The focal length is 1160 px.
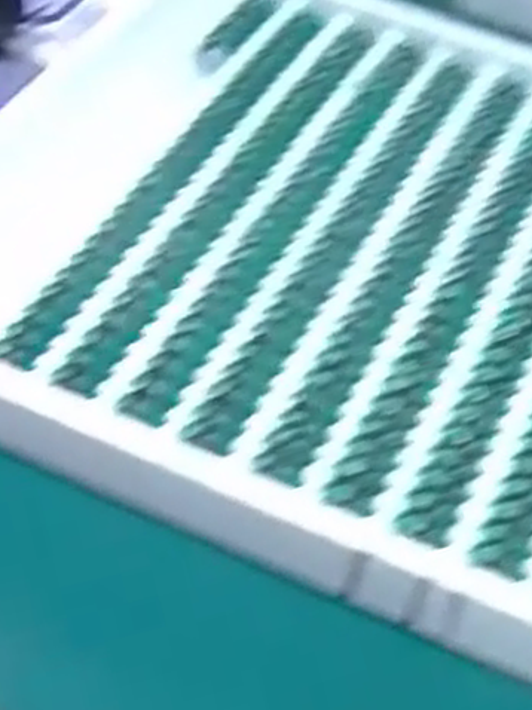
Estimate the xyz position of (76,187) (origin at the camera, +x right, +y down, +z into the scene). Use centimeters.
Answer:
(-7.2, -6.4, 45.5)

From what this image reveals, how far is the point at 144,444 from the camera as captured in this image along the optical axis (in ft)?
1.209

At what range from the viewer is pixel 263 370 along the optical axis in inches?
15.81

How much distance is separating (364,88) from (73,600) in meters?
0.271

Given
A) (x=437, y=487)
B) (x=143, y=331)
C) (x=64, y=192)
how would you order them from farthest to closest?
(x=64, y=192) > (x=143, y=331) > (x=437, y=487)

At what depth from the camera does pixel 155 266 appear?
1.422ft

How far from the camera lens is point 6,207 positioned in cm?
44.2

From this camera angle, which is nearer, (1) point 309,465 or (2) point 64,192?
(1) point 309,465

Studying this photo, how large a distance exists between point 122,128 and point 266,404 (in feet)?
0.496

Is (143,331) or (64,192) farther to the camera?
(64,192)

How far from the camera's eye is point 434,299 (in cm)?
43.0

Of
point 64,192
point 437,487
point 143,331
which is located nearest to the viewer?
point 437,487

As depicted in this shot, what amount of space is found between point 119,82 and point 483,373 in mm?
208

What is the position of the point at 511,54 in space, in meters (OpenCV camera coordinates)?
(0.115, -0.140, 0.543)

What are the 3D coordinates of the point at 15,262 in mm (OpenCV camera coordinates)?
(-90, -33, 425)

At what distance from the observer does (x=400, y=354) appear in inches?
16.13

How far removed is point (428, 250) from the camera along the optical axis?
44.9 cm

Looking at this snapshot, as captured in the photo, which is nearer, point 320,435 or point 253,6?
point 320,435

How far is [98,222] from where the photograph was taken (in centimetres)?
45.0

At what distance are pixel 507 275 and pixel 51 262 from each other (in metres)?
0.171

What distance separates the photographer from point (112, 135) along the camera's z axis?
0.477 meters

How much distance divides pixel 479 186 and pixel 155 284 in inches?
5.68

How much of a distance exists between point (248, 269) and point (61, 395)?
0.093 m
